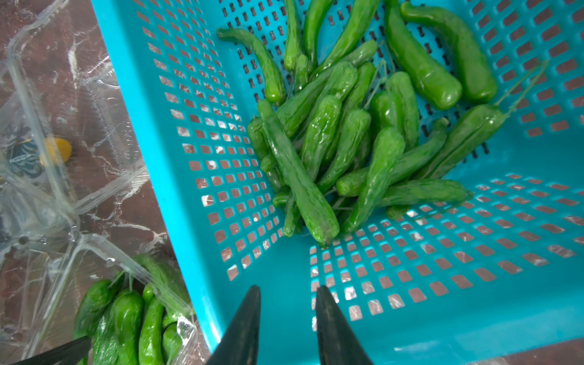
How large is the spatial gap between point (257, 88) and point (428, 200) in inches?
6.93

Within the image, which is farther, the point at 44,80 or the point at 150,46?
the point at 44,80

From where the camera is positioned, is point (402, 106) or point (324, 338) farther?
point (402, 106)

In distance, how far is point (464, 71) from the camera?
159 mm

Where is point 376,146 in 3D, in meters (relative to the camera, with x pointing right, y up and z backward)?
(0.061, 0.021, -0.139)

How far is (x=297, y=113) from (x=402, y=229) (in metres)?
0.12

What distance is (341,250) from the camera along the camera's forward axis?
0.535ft

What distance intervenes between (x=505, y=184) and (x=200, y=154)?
0.22 m

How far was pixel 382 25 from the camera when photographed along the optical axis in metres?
0.18

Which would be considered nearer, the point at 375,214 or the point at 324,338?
the point at 324,338

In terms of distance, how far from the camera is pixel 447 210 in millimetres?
154

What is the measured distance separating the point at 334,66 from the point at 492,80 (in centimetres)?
11.6

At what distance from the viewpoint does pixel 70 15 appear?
256 mm

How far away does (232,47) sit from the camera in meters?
0.21

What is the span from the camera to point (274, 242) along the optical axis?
17.1cm

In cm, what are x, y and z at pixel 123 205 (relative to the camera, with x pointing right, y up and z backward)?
(-19.2, -2.9, -24.1)

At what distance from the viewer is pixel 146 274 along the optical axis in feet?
0.73

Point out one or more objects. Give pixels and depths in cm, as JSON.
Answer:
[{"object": "teal basket", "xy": [177, 132], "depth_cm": 12.2}]
